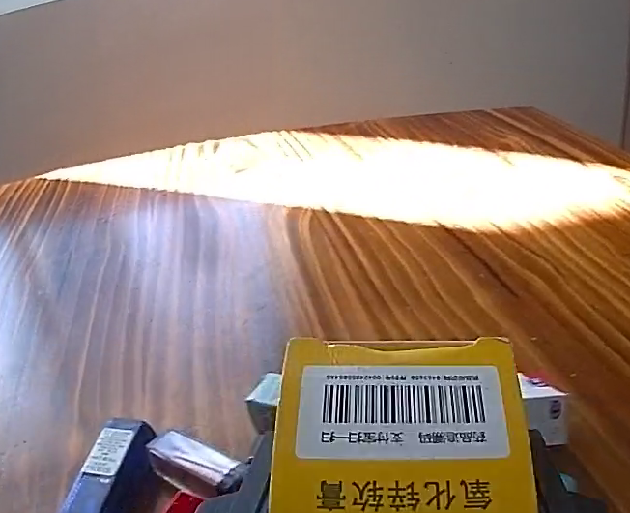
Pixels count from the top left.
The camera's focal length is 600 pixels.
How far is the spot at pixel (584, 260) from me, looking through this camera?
414 mm, roughly.
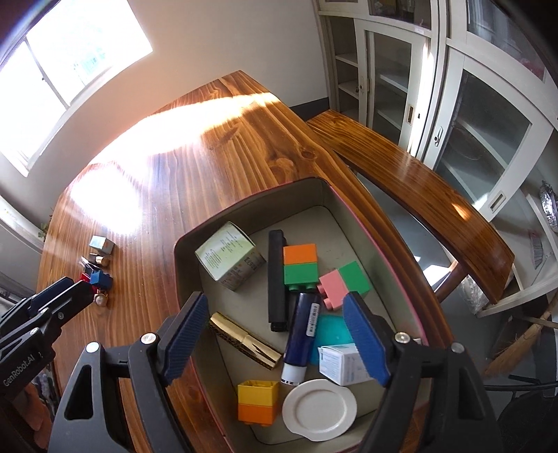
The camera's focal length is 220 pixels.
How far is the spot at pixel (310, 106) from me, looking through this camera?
1335 mm, roughly.
